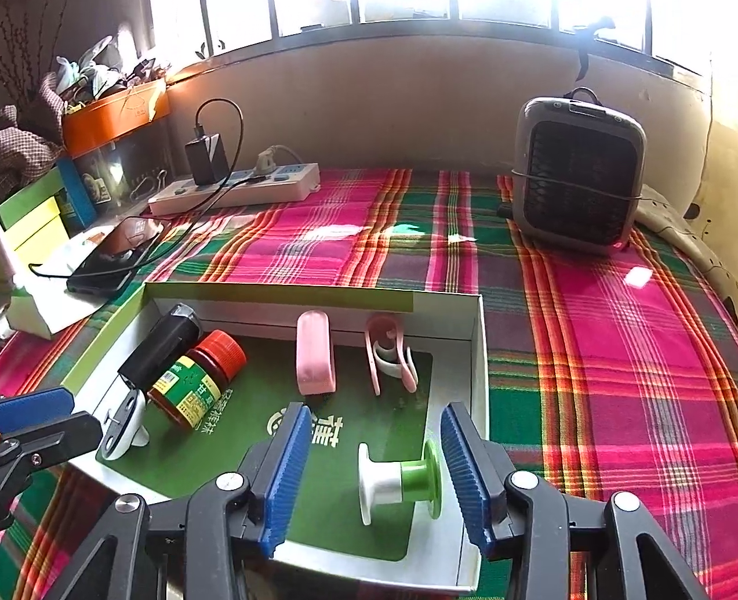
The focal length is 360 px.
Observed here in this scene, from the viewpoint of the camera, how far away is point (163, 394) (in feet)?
0.510

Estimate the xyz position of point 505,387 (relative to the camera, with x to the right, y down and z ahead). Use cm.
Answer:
(7.5, 4.7, 18.3)

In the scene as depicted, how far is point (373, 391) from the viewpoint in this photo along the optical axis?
7.32 inches

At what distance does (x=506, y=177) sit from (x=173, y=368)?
43.3cm

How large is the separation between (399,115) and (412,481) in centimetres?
47.7

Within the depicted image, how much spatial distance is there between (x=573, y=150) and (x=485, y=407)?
9.01 inches

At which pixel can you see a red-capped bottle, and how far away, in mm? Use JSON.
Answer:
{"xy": [199, 378], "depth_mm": 168}

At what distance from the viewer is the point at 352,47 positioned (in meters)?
0.422

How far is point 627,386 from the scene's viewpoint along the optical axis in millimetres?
170

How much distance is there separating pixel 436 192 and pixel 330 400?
0.298 m

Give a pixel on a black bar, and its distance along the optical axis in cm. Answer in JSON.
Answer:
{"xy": [161, 346], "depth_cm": 19.4}

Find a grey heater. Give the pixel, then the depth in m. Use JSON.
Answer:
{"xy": [578, 189], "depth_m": 0.251}

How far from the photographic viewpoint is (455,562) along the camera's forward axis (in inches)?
4.42

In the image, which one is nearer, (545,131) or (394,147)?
(545,131)

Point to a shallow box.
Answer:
[477, 351]

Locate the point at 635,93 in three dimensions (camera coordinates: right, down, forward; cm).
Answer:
(35.6, -28.8, 32.0)

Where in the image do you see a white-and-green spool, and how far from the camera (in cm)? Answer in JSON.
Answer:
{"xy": [399, 482], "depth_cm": 12.1}

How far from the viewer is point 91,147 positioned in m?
0.424

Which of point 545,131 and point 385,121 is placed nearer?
point 545,131

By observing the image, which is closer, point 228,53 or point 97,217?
point 228,53

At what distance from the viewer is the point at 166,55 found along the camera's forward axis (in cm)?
47.9

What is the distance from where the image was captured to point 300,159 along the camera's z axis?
1.785 ft
